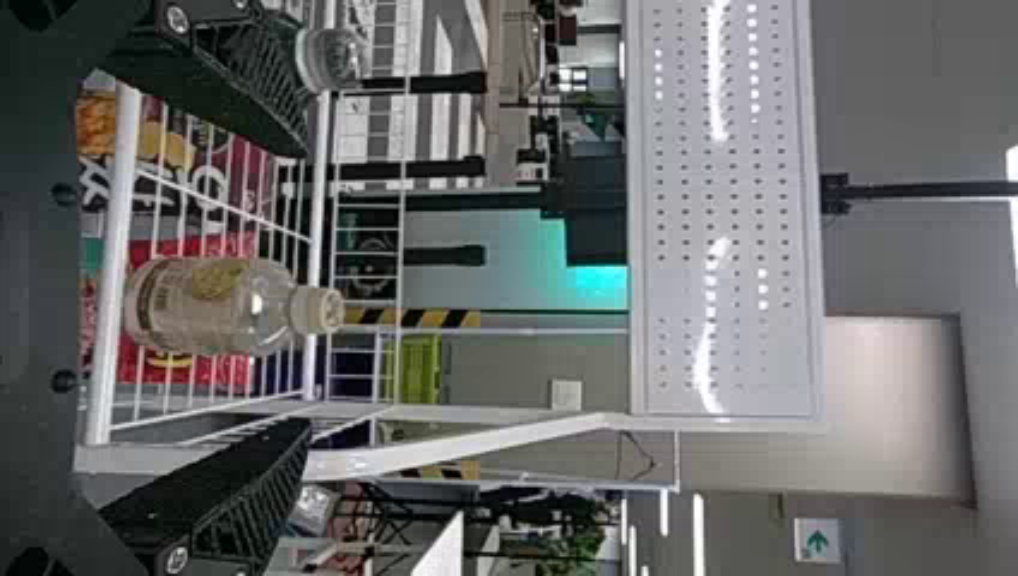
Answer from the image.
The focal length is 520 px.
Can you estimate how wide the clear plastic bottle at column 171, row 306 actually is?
0.058 m

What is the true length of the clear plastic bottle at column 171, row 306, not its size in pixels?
0.129 m

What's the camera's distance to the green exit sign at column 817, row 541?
2.662 m

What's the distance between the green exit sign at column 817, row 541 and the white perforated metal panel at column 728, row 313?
2.834 m

